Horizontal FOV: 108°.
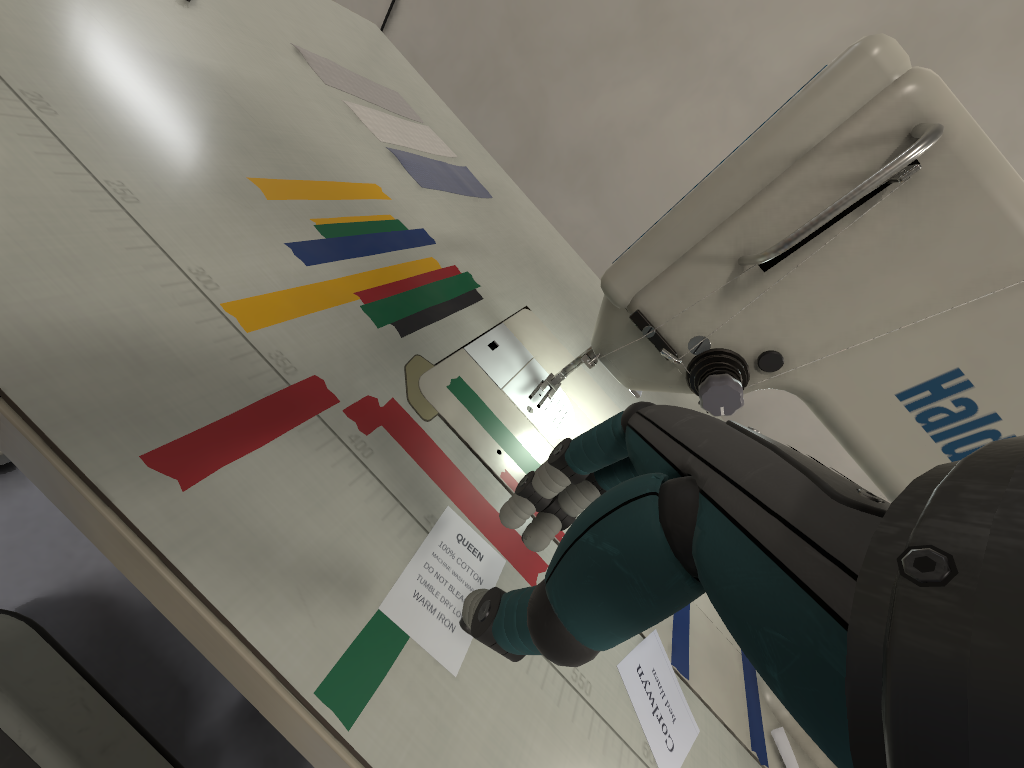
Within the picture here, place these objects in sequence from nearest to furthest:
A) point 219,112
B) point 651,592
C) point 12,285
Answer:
1. point 651,592
2. point 12,285
3. point 219,112

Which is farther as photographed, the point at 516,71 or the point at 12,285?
the point at 516,71

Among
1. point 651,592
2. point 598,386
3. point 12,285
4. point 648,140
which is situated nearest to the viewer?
point 651,592

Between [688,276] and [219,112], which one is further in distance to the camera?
[219,112]

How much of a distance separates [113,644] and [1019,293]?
3.260 ft

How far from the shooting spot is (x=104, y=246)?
0.476ft

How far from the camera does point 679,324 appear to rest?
0.590ft

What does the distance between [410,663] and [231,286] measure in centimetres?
17.5

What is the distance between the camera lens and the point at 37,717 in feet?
1.21

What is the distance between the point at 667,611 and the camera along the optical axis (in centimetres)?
7.1

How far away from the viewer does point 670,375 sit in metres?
0.20

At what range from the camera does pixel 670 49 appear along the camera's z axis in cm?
72.2

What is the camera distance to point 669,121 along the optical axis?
76.7 cm

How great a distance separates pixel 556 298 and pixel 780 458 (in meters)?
0.36

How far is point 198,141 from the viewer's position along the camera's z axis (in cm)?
20.5

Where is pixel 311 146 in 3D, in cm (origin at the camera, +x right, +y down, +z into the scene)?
(-14.6, -17.2, 27.1)

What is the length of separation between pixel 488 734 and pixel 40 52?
0.35 meters

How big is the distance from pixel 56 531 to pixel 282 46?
0.79m

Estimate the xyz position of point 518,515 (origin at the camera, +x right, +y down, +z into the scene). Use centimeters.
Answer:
(0.3, 5.4, 15.2)

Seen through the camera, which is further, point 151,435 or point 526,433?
point 526,433

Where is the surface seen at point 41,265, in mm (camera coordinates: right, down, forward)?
(-162, -41, 129)

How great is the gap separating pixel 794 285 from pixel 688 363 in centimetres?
5.3

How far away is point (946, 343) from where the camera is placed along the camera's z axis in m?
0.14
